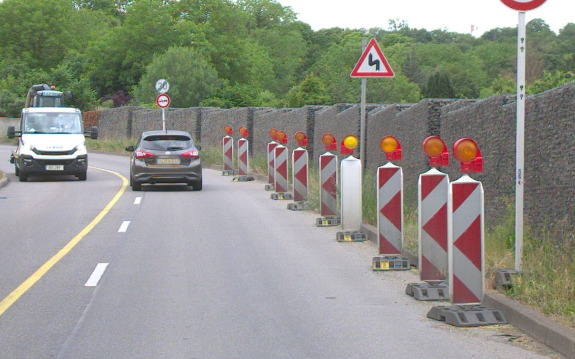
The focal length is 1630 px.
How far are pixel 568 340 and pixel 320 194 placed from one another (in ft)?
67.4

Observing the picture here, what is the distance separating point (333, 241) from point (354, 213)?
0.52 metres

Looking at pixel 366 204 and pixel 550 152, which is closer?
pixel 550 152

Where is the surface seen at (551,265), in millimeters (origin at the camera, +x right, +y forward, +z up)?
(2267, 14137, -736)

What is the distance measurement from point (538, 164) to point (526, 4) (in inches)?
150

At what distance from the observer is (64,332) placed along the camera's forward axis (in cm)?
1324

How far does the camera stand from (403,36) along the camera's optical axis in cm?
3021

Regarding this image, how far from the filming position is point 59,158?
47930 mm

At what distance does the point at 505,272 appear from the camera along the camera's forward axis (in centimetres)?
1528

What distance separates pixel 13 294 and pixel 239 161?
3448cm

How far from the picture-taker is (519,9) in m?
15.0

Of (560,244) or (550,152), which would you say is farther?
(550,152)

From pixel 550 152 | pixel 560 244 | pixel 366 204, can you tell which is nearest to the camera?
pixel 560 244

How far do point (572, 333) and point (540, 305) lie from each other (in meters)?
1.84

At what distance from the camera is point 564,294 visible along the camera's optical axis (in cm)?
1379

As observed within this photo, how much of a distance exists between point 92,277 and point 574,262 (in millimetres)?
6193

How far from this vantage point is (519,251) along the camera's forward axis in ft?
53.7

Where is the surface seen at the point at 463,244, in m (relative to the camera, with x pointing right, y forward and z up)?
(1.69, 15.74, -0.62)

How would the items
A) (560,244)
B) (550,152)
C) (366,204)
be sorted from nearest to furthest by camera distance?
1. (560,244)
2. (550,152)
3. (366,204)

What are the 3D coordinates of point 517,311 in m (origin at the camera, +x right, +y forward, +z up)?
(1.95, 14.00, -1.12)

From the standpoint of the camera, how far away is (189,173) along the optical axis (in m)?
40.2

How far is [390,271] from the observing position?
18840 mm
